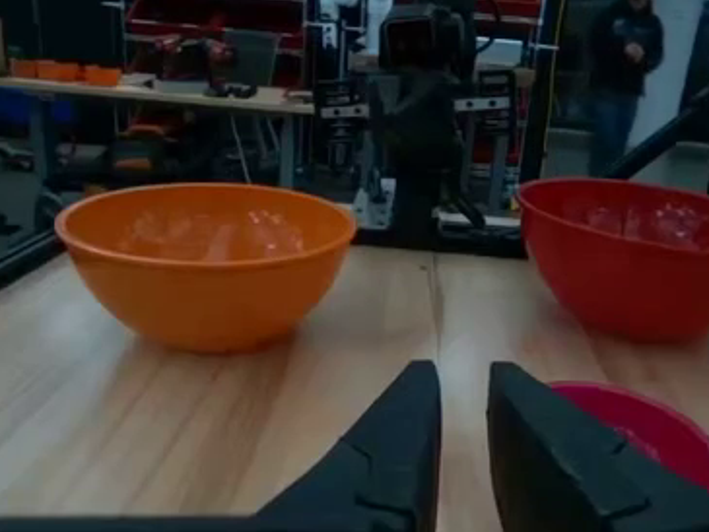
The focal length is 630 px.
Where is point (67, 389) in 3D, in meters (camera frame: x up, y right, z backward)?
(-0.084, -0.192, -0.440)

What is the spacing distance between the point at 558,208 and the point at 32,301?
517 mm

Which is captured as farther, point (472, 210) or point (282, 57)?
point (282, 57)

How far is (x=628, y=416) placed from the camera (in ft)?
1.161

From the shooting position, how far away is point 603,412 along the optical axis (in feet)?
1.170

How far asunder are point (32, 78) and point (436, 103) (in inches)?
114.60

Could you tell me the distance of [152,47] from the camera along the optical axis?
3.265 meters

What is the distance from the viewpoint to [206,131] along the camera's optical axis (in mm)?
3265

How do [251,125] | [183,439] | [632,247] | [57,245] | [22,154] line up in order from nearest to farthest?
[183,439] < [632,247] < [57,245] < [251,125] < [22,154]

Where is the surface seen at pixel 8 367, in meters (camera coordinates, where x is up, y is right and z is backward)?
(-0.073, -0.243, -0.465)

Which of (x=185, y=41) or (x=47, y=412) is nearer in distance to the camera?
(x=47, y=412)

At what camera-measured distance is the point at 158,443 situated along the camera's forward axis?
15.22 inches

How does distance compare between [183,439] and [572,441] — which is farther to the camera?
[183,439]

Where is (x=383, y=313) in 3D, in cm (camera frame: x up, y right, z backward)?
(-4.4, 2.8, -58.2)

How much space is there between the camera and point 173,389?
444mm

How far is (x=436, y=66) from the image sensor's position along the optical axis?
0.574 metres

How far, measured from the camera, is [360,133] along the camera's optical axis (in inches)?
23.38

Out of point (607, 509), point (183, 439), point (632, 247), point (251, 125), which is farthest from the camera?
point (251, 125)

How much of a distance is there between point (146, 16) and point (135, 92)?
1.468 m

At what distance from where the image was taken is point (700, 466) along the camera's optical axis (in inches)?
12.39

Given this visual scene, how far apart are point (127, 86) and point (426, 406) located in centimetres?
315.8

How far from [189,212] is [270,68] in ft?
9.323

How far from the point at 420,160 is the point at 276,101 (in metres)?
2.311
